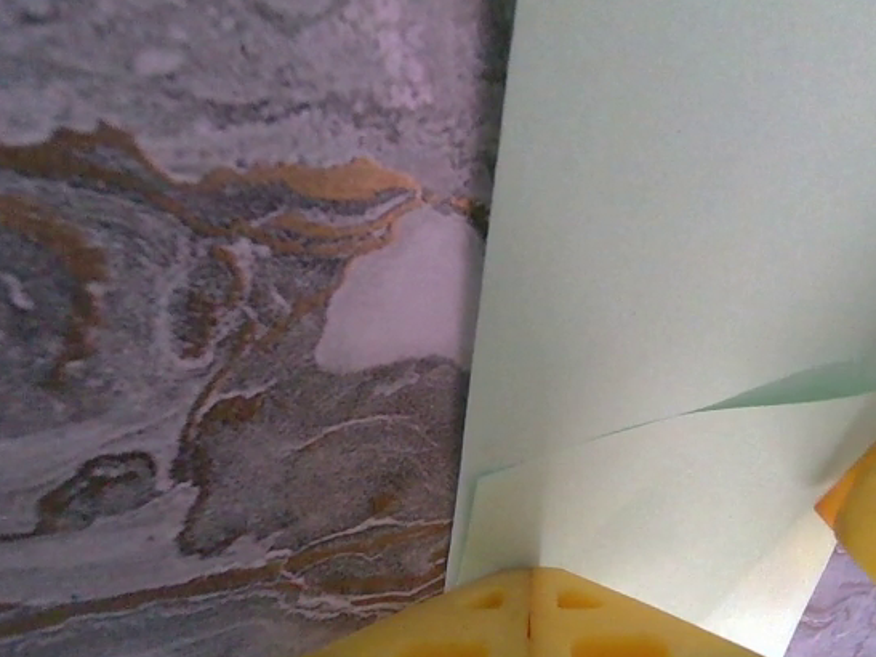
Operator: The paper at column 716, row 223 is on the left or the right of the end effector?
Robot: right
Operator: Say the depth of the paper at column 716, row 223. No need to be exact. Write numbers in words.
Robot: eight centimetres
